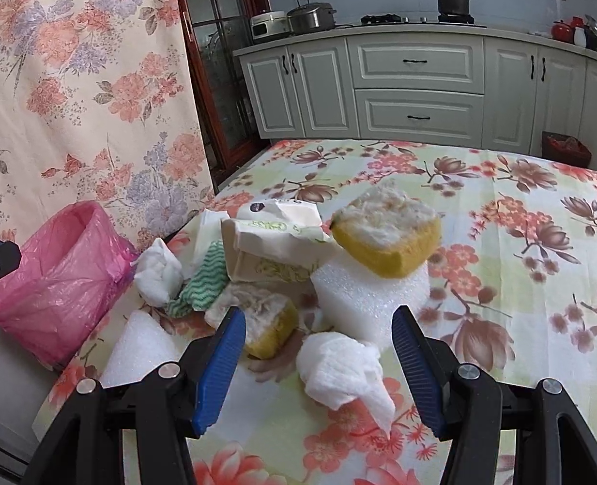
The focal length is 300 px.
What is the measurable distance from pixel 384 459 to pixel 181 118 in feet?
2.534

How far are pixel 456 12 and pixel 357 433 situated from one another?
1.883 meters

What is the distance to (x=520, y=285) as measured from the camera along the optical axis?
20.2 centimetres

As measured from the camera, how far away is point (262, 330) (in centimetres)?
20.5

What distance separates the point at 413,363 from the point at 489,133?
1.695m

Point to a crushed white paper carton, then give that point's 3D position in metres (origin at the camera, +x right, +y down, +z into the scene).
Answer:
[277, 245], at (-0.015, 0.002, 0.219)

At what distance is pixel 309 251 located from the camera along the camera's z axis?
229 millimetres

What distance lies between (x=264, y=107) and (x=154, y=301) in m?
1.930

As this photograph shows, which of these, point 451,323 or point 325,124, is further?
point 325,124

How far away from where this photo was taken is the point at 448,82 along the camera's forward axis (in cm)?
125.2

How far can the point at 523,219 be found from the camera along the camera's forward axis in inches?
10.13

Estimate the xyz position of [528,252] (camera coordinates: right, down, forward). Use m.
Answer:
(0.219, 0.011, 0.224)

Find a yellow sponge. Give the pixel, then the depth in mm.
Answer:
[389, 235], 173 mm

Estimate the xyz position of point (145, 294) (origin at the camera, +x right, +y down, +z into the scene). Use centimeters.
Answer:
(-14.5, 4.8, 25.2)

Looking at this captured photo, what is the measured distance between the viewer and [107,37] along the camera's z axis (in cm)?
42.8

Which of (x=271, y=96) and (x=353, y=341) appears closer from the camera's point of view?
(x=353, y=341)

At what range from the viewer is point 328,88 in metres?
1.612

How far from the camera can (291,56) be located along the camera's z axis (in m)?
1.564

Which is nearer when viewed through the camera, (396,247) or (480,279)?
(396,247)
